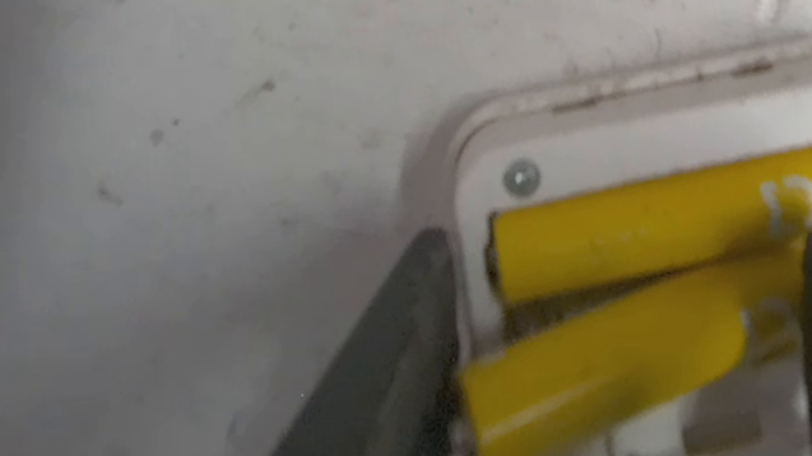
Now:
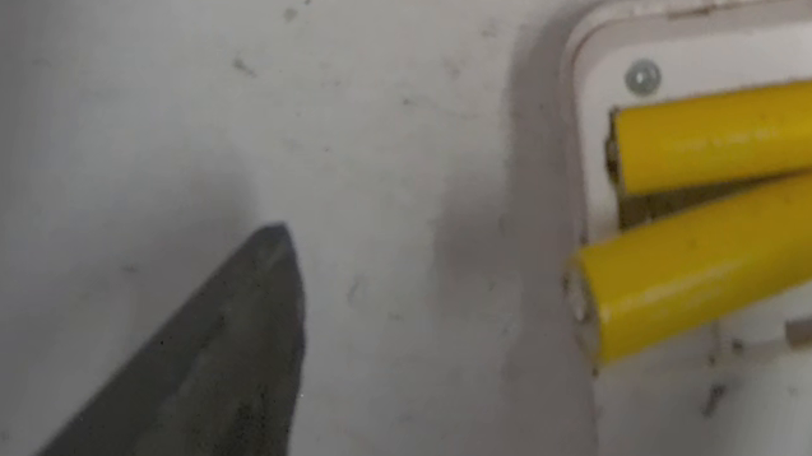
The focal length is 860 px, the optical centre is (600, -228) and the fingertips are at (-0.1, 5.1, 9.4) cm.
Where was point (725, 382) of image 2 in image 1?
out of view
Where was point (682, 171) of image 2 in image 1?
[566, 274]
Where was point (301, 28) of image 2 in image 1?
[170, 150]
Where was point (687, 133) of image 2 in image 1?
[569, 233]
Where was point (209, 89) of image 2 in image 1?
[72, 221]
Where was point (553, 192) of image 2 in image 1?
[441, 307]
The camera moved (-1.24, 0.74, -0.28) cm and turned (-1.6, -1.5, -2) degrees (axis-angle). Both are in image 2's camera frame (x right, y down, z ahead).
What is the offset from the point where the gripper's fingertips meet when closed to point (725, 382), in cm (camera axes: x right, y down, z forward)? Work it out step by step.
Same point in image 1: out of view, so can't triangulate
Depth by eye ≈ 10.6 cm
Right of the camera ≈ 1.5 cm
Down from the camera ≈ 7.0 cm
Offset = (right, down, depth) − fingertips = (1.5, 7.0, 10.6) − (-0.1, 5.1, 9.4) = (1.6, 1.9, 1.2) cm
Is that point where the fingertips would close? no
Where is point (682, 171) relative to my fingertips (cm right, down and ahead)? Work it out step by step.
Same point in image 1: (566, 274)
Lens distortion: small
With the camera's turn undone = (566, 274) rotated by (1.6, 1.5, 2) degrees = (572, 241)
Shift in x = 572 − 682 = -110 px
Pixels from centre = 572 − 600 = -28 px
Depth = (focal length × move right − pixels from centre × move ahead) / shift = (860 × (-1.24) − (-28) × (-0.28)) / (-110) = (-1066.4 − 7.84) / (-110) = -1074.24 / (-110) = 9.8 cm
Right of the camera ≈ 0.9 cm
Down from the camera ≈ 4.2 cm
Offset = (right, down, depth) − fingertips = (0.9, 4.2, 9.8) − (-0.1, 5.1, 9.4) = (1.0, -0.9, 0.4) cm
Is that point where the fingertips would close? maybe
